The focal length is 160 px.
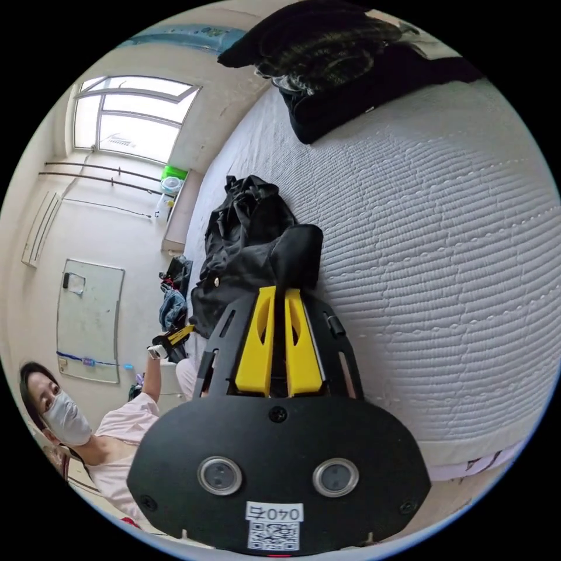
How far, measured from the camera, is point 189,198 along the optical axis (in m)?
1.677

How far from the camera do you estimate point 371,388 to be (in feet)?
0.437

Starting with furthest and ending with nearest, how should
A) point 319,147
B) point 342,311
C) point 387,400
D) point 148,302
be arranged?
point 148,302, point 319,147, point 342,311, point 387,400

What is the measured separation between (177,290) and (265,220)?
93.2 cm

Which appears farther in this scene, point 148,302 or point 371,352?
point 148,302

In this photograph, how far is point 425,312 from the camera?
0.112 m

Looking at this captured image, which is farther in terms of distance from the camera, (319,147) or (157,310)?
(157,310)

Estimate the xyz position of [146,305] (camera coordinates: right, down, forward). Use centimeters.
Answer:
(-158.2, 21.4, 152.4)

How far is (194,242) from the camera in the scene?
107.6cm

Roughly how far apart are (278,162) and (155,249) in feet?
6.647

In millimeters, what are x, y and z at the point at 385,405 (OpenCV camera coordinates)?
(103, 118, 118)

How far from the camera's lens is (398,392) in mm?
113

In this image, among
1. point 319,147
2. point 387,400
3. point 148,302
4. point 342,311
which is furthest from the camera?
point 148,302

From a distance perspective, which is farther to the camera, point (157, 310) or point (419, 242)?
point (157, 310)

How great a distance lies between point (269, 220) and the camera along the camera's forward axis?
285 mm

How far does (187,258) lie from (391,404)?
4.814 feet

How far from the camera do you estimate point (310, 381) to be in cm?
6.1

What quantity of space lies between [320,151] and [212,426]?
0.375 metres

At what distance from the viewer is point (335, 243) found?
7.87 inches

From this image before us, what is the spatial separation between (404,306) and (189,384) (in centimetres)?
80.6

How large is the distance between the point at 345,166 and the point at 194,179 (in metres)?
2.355

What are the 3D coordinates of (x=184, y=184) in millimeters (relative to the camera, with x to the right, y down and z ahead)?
(-1250, -1310, 1658)

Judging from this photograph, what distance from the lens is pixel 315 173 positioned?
9.75 inches
